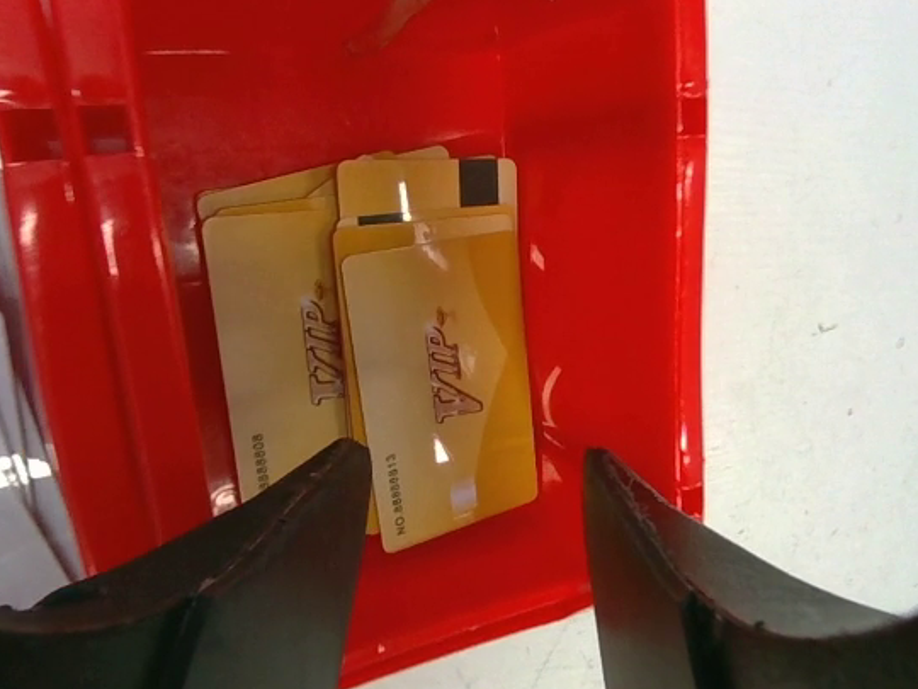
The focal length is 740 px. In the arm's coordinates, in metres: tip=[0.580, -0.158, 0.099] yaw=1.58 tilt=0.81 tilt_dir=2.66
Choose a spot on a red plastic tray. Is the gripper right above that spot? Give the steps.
Red plastic tray: pixel (174, 85)
Spot straight below the gripper: (387, 402)
Gap right in the picture ≈ -0.048 m
Gap up in the picture ≈ 0.079 m
Picture right, in the arm's axes = (cos(yaw), sin(yaw)) = (cos(1.58), sin(1.58)) = (-0.009, 1.000)
Picture up, in the arm's axes = (-sin(yaw), cos(yaw)) = (-1.000, -0.009)
Move = gap right × picture right + gap up × picture up = -0.048 × (-0.009, 1.000) + 0.079 × (-1.000, -0.009) = (-0.079, -0.049) m
New position = tip + move = (0.580, -0.158) + (-0.079, -0.049) = (0.501, -0.207) m
Distance to move = √((-0.079)² + (-0.049)²) = 0.093 m
Lined up (within 0.02 m)? 0.093 ≥ 0.02, so no
